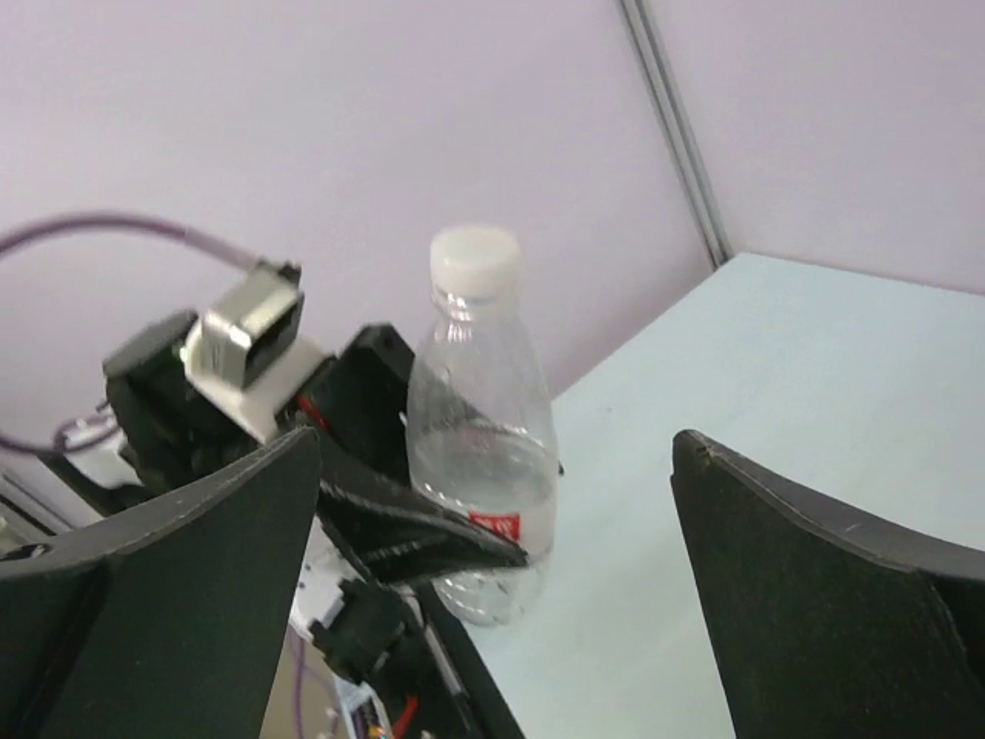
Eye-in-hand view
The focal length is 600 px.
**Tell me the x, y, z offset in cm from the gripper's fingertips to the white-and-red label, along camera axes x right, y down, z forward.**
(0.3, 5.0, 11.7)

